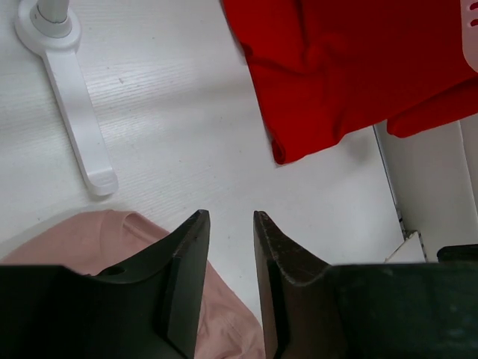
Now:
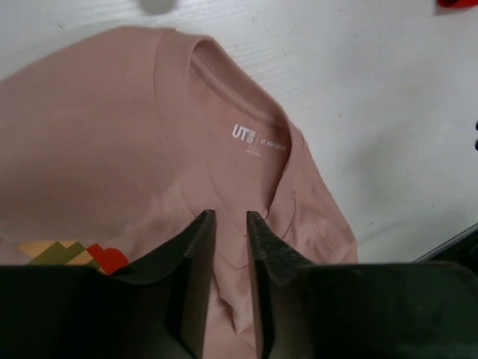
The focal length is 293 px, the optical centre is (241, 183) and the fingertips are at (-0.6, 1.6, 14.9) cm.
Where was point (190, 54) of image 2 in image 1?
[122, 222]
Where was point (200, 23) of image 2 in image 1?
[128, 201]
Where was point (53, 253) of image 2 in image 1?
out of view
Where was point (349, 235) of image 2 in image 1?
[254, 321]
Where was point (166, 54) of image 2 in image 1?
[108, 226]
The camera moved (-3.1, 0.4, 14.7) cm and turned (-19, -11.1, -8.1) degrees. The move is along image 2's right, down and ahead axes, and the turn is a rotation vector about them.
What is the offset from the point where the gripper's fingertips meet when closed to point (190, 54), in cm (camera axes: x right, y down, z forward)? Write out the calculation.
Same point in image 1: (122, 222)
Lens distortion: small
With the camera's turn undone = (122, 222) rotated by (19, 11.1, 8.1) degrees = (185, 112)
Shift in y = 112 - 54 = 58 px
Pixels from centre = 112 - 183 = -71 px
Depth = (focal length * move down - pixels from centre * move ahead) / shift = (293 * 0.4 - (-71) * 14.7) / 58 = (117.2 - (-1043.7)) / 58 = 1160.9 / 58 = 20.0 cm
Right of the camera = (x - centre x) * depth / focal length = (190 - 241) * 20.0 / 293 = -3.5 cm
Down from the camera = (y - centre y) * depth / focal length = (54 - 183) * 20.0 / 293 = -8.8 cm
From the fingertips = (right, down, depth) - fingertips = (-3.5, -8.8, 20.0) - (-0.6, 1.6, 14.9) = (-2.9, -10.4, 5.1) cm
Between the fingers? no
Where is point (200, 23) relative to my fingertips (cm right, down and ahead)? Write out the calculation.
Same point in image 1: (128, 201)
Lens distortion: small
With the camera's turn undone = (128, 201) rotated by (19, 11.1, 8.1) degrees = (192, 91)
Shift in y = 91 - 23 = 68 px
Pixels from centre = 91 - 183 = -92 px
Depth = (focal length * move down - pixels from centre * move ahead) / shift = (293 * 0.4 - (-92) * 14.7) / 68 = (117.2 - (-1352.4)) / 68 = 1469.6 / 68 = 21.6 cm
Right of the camera = (x - centre x) * depth / focal length = (200 - 241) * 21.6 / 293 = -3.0 cm
Down from the camera = (y - centre y) * depth / focal length = (23 - 183) * 21.6 / 293 = -11.8 cm
From the fingertips = (right, down, depth) - fingertips = (-3.0, -11.8, 21.6) - (-0.6, 1.6, 14.9) = (-2.4, -13.4, 6.7) cm
Between the fingers? no
